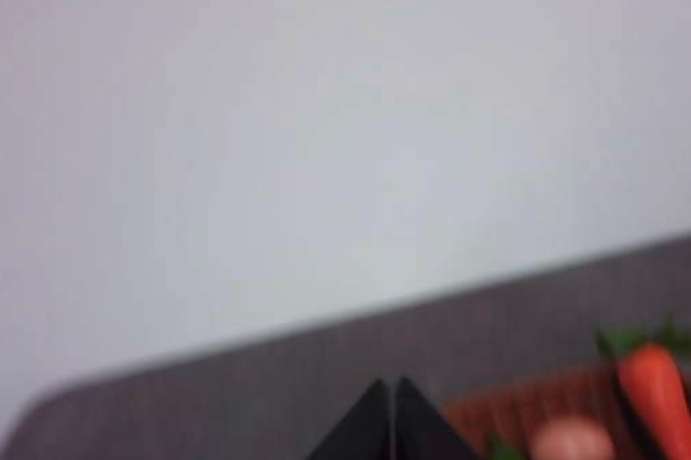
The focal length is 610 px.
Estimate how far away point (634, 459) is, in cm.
46.0
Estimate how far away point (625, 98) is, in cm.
77.0
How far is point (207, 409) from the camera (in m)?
0.647
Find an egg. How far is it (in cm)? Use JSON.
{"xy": [570, 449], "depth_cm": 43.3}
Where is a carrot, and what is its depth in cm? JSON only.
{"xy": [649, 376], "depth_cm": 44.3}
